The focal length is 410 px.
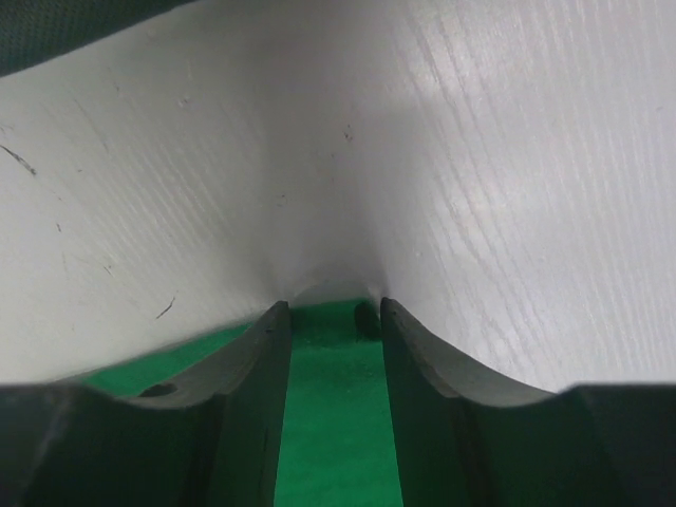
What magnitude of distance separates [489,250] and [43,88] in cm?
15.2

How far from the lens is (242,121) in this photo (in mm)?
128

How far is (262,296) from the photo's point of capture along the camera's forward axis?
0.513ft

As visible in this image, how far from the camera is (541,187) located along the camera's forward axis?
133 mm

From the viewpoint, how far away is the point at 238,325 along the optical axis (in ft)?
0.535

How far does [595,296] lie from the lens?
5.91 inches

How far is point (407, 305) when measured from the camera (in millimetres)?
155

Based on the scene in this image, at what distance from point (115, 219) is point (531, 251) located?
0.146 m

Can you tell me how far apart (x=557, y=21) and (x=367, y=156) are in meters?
0.063

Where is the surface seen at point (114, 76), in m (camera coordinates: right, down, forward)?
(-0.068, -0.055, 0.123)

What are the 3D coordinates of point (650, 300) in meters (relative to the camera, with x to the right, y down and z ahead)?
(0.113, 0.015, 0.150)

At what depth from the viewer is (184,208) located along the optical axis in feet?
0.464

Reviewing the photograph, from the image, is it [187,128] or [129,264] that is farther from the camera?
[129,264]

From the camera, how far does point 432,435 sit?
0.068 meters

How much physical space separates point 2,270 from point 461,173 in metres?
0.172

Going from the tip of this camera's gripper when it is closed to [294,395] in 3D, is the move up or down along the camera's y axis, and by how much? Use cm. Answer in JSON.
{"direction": "down", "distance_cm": 4.0}

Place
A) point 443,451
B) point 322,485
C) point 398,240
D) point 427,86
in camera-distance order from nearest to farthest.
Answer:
point 443,451
point 427,86
point 398,240
point 322,485

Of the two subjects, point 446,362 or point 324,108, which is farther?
point 324,108

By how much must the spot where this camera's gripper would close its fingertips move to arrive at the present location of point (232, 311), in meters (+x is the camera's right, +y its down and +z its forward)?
(-0.040, 0.003, 0.011)

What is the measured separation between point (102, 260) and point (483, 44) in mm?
146

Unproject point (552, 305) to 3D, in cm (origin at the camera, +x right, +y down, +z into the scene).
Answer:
(7.9, 1.7, 15.3)

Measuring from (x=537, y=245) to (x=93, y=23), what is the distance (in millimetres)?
151

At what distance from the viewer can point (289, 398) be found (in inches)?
6.87

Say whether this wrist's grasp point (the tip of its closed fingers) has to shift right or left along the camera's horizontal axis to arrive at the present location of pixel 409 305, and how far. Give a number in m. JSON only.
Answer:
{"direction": "right", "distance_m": 0.027}

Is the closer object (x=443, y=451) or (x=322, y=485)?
(x=443, y=451)

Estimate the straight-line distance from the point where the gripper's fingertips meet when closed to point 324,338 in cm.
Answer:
1.5

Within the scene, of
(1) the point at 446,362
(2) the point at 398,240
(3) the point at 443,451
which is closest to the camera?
(3) the point at 443,451
